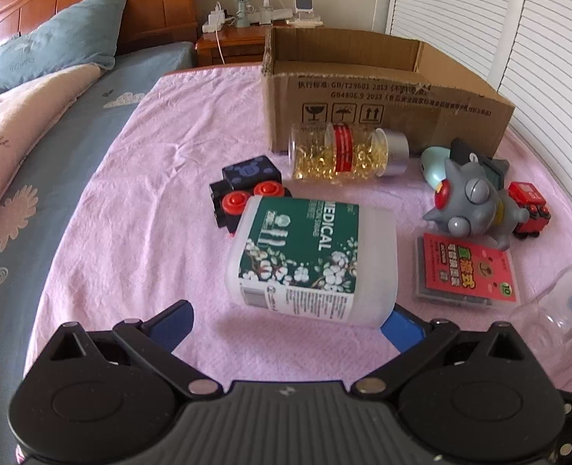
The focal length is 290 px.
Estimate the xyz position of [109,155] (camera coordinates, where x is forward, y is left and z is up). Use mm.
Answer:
(255, 188, 83)

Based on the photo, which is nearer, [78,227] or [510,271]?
[510,271]

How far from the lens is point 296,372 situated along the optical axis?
0.452ft

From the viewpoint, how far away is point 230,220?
17.4cm

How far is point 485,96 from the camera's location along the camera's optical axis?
194 millimetres

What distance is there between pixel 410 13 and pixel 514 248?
113.3cm

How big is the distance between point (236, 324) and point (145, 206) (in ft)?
0.42

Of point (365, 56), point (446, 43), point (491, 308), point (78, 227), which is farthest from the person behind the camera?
point (446, 43)

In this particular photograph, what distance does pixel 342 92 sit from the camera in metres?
0.20

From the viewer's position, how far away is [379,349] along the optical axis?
0.14 meters

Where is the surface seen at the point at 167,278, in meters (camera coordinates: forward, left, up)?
(0.172, 0.077, -0.030)

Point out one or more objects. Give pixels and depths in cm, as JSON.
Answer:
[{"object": "cardboard box", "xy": [386, 93], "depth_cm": 20.1}, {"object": "pink cloth", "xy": [145, 208], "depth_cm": 21.1}]

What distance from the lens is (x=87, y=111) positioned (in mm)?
518

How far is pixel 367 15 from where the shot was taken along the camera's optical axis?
1.01 m

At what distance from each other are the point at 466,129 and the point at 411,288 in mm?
175

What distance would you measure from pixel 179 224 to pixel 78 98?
2.395 ft

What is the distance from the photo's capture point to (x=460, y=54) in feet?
2.05

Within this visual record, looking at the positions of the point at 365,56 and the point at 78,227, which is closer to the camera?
the point at 78,227
